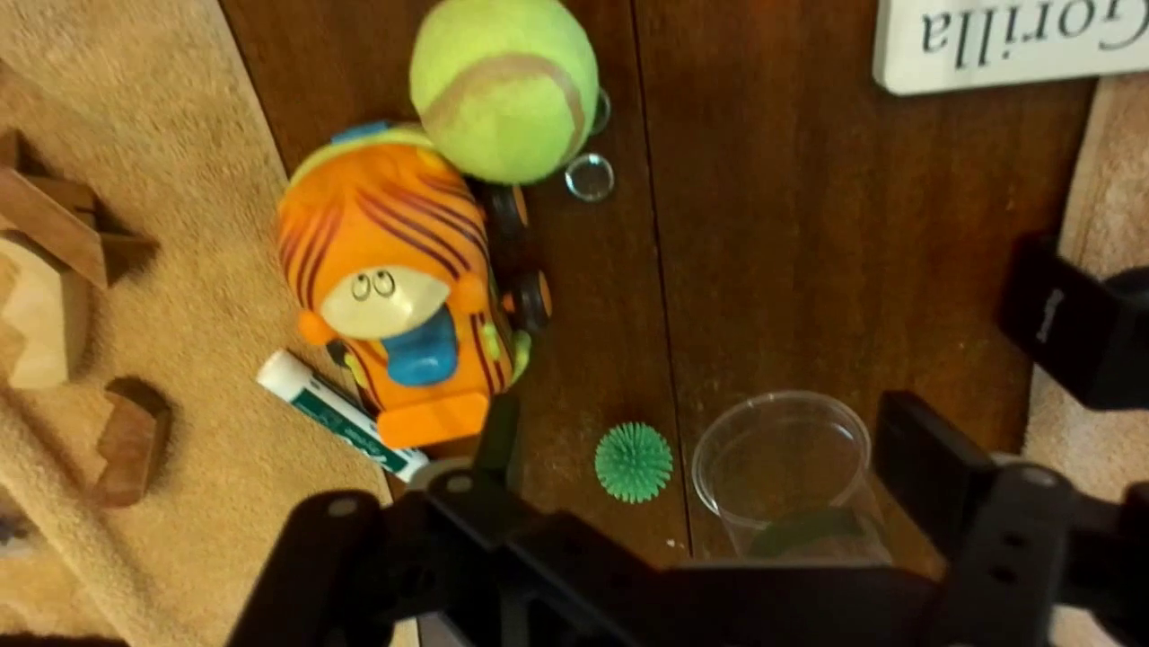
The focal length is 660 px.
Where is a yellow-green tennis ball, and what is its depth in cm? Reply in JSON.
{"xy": [504, 94], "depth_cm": 19.4}
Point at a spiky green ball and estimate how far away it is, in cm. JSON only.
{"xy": [634, 461], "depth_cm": 32.6}
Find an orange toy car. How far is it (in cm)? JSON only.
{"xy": [376, 229], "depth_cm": 22.4}
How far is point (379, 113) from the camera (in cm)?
25.9
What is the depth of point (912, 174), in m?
0.28
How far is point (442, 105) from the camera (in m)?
0.20
